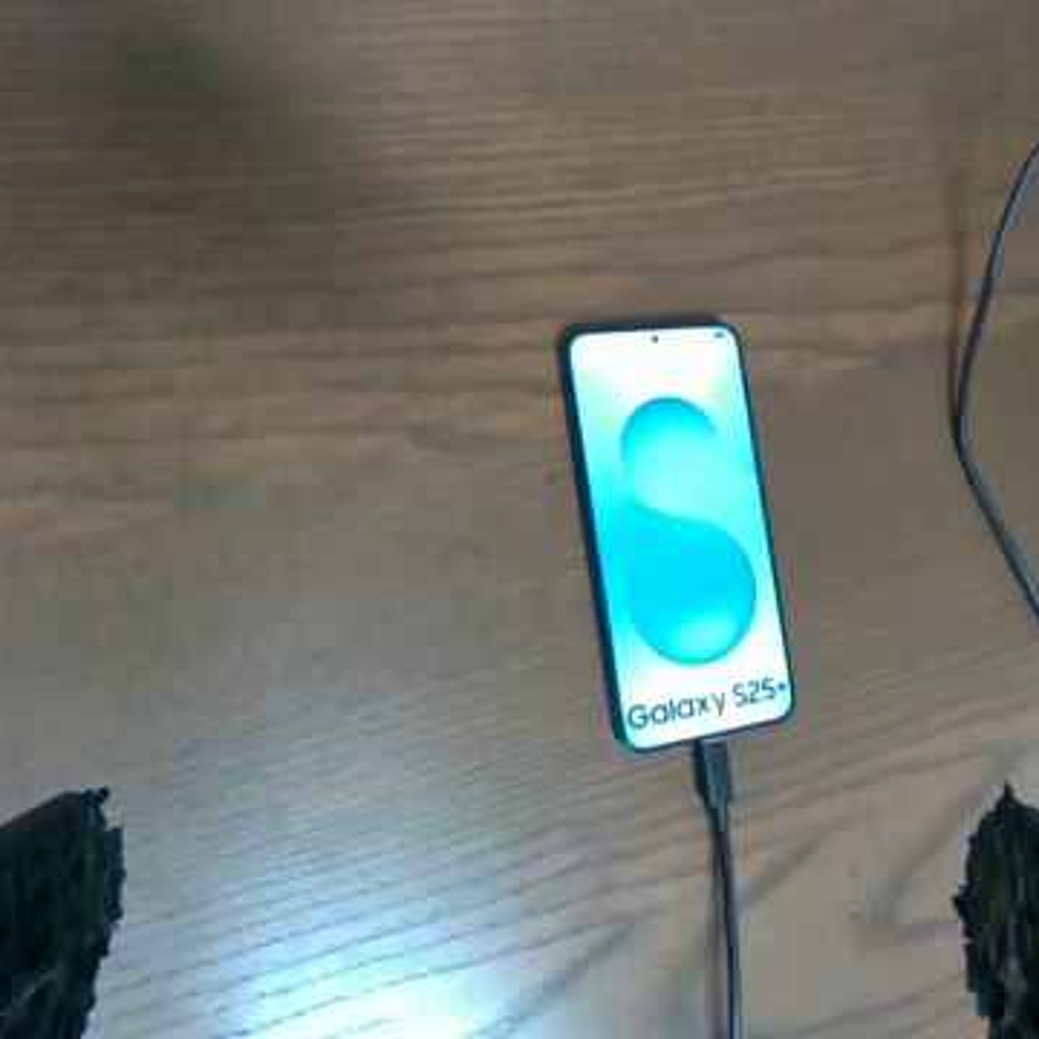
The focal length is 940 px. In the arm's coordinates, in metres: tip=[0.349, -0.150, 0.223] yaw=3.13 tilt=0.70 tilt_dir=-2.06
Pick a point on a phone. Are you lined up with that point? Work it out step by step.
Phone: at (653, 373)
Spot straight below the gripper: (289, 717)
Error right in the image ~ 0.127 m
Error up in the image ~ 0.128 m
Image right, in the arm's axes = (cos(yaw), sin(yaw)) = (cos(3.13), sin(3.13)) = (-1.000, 0.012)
Image up, in the arm's axes = (-sin(yaw), cos(yaw)) = (-0.012, -1.000)
Move = error right * image right + error up * image up = 0.127 * (-1.000, 0.012) + 0.128 * (-0.012, -1.000) = (-0.129, -0.126) m
Goal = tip + move = (0.349, -0.150) + (-0.129, -0.126) = (0.220, -0.276) m
Length of the move = sqrt((-0.129)**2 + (-0.126)**2) = 0.180 m
Lined up (within 0.02 m)? 0.180 >= 0.02, so no
